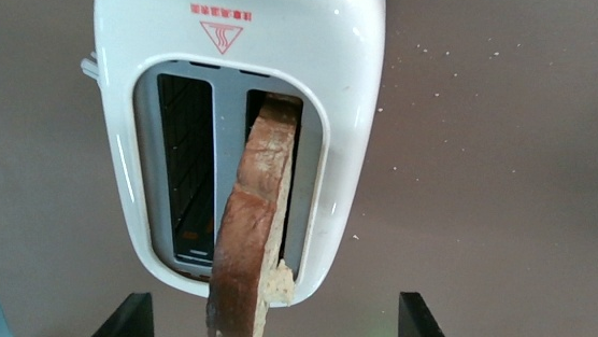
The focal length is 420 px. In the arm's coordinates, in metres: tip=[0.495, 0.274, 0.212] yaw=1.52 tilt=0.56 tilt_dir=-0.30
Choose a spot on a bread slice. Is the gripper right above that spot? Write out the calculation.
Bread slice: at (248, 279)
Going straight down, the gripper lands at: (299, 200)
Gap right in the image: about -0.008 m
Gap up in the image: about 0.021 m (measured in the arm's xy plane; from this camera angle, the point appears below the landing spot)
Image right, in the arm's axes = (cos(yaw), sin(yaw)) = (cos(1.52), sin(1.52)) = (0.051, 0.999)
Image up, in the arm's axes = (-sin(yaw), cos(yaw)) = (-0.999, 0.051)
Move = gap right * image right + gap up * image up = -0.008 * (0.051, 0.999) + 0.021 * (-0.999, 0.051) = (-0.021, -0.007) m
New position = tip + move = (0.495, 0.274) + (-0.021, -0.007) = (0.474, 0.267) m
Distance to move = sqrt((-0.021)^2 + (-0.007)^2) = 0.022 m
Lined up (within 0.02 m)? 0.022 >= 0.02, so no
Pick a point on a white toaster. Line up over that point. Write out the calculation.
White toaster: at (217, 15)
Going straight down, the gripper lands at: (299, 200)
Gap right in the image: about -0.030 m
Gap up in the image: about 0.093 m
Image right, in the arm's axes = (cos(yaw), sin(yaw)) = (cos(1.52), sin(1.52)) = (0.051, 0.999)
Image up, in the arm's axes = (-sin(yaw), cos(yaw)) = (-0.999, 0.051)
Move = gap right * image right + gap up * image up = -0.030 * (0.051, 0.999) + 0.093 * (-0.999, 0.051) = (-0.094, -0.025) m
New position = tip + move = (0.495, 0.274) + (-0.094, -0.025) = (0.401, 0.249) m
Distance to move = sqrt((-0.094)^2 + (-0.025)^2) = 0.097 m
Lined up already (within 0.02 m)? 0.097 >= 0.02, so no
